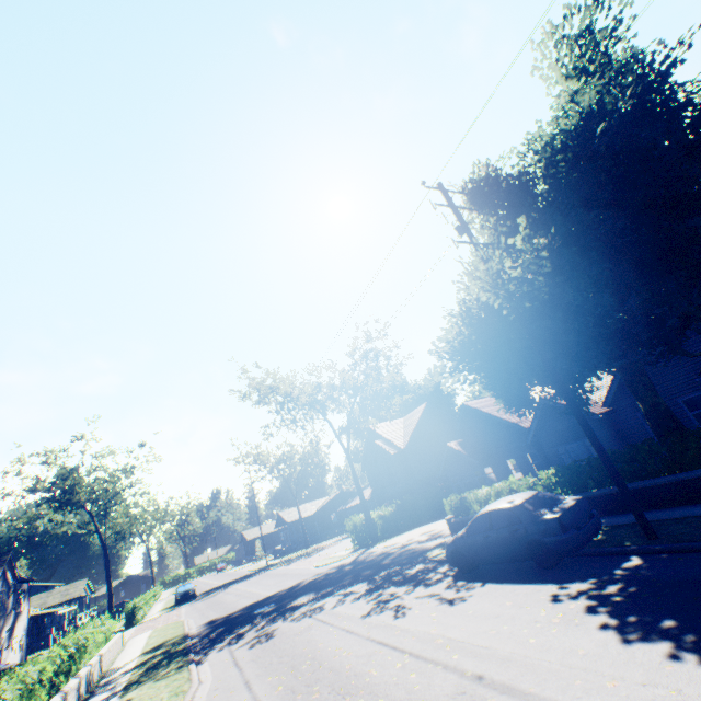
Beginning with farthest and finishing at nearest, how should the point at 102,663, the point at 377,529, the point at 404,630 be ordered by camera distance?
the point at 377,529, the point at 102,663, the point at 404,630

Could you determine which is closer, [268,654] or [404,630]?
[404,630]

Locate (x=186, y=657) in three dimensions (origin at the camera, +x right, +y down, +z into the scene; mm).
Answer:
(-5862, 10998, 12547)

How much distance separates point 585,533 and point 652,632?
4070 mm

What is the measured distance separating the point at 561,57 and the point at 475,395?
6218 centimetres

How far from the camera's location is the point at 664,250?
8.38 m

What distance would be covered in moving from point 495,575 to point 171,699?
9024 millimetres

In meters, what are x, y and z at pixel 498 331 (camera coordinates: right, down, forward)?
(5.59, -0.72, 13.21)

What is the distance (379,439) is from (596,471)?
29.1 metres

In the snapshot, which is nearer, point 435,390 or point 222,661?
point 222,661

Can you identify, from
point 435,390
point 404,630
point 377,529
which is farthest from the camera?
point 435,390

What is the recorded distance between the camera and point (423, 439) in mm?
39344

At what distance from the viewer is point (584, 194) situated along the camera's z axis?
30.9 ft

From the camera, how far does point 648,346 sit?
33.6ft

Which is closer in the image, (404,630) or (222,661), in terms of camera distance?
(404,630)

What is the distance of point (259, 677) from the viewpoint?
8.51 meters

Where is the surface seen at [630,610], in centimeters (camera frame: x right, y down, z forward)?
(456, 424, 571)

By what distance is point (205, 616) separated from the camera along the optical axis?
855 inches

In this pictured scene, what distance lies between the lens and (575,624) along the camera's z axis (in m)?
5.87

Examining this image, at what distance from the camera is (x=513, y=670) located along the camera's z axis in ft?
17.1

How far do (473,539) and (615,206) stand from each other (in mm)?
10514

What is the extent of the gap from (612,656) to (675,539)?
177 inches

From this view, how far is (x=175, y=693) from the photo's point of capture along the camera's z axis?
9.17m
